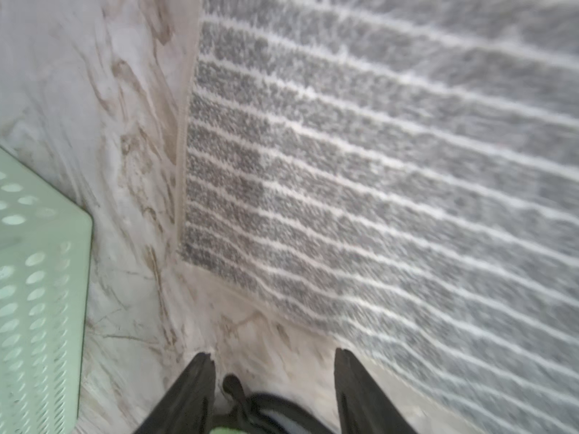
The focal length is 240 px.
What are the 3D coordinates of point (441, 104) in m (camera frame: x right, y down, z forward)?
(0.052, -0.036, 0.088)

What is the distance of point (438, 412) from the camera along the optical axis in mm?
124

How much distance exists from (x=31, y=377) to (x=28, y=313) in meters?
0.07

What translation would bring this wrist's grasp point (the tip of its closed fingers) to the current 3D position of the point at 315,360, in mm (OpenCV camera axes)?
(20, 24, 44)

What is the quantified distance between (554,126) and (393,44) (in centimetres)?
5.5

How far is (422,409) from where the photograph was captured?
12.6cm

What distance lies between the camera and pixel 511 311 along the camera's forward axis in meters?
0.10

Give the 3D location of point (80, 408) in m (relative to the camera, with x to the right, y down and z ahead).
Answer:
(-0.242, 0.207, 0.260)

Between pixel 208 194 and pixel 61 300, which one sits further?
pixel 61 300

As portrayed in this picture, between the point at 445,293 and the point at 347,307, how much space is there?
0.04 meters

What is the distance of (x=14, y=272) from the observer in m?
0.12

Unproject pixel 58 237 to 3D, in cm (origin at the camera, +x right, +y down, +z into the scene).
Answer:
(-13.8, 1.1, 13.7)

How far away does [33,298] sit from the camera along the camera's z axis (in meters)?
0.14

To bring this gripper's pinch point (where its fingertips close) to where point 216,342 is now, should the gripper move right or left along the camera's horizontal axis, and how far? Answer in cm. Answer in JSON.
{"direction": "left", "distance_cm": 4.4}

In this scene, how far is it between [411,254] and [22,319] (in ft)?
0.73

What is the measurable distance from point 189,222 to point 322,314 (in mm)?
87

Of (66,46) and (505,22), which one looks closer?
(505,22)

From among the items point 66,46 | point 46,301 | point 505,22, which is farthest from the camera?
point 46,301

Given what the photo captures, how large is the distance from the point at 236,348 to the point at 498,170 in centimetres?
15.7

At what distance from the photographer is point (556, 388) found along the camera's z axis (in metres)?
0.10

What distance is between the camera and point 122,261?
0.16m

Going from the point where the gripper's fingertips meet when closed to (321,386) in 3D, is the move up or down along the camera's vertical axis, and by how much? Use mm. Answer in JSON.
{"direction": "down", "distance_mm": 40}

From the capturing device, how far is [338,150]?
102 mm

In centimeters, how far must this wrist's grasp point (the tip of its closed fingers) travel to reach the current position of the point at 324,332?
4.4

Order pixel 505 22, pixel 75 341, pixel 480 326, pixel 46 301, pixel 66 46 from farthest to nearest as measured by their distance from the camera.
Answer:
pixel 75 341, pixel 46 301, pixel 66 46, pixel 480 326, pixel 505 22

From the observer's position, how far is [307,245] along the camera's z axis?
0.387 feet

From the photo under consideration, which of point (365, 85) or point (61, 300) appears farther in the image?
point (61, 300)
